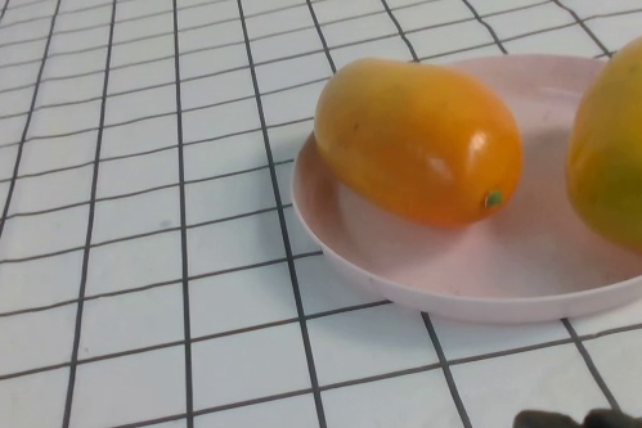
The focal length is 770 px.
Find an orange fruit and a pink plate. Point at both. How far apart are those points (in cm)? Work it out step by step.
Orange fruit: pixel (418, 139), depth ≈ 29.7 cm
Pink plate: pixel (471, 275), depth ≈ 30.7 cm
Difference in the image plane ≈ 5.6 cm
Depth difference = 30.7 - 29.7 = 1.0 cm
Distance = √(difference in the image plane² + depth difference²) = √(5.6² + 1.0²) = 5.7 cm
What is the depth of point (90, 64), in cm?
52.6
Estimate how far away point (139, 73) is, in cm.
50.2
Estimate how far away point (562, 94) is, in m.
0.384
